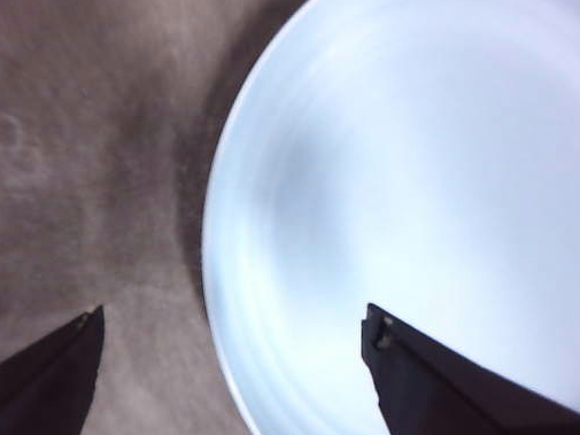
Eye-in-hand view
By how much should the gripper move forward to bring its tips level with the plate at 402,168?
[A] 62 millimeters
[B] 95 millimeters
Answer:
[A] 62 millimeters
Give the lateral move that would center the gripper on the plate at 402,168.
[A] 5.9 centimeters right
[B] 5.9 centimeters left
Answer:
[A] 5.9 centimeters right
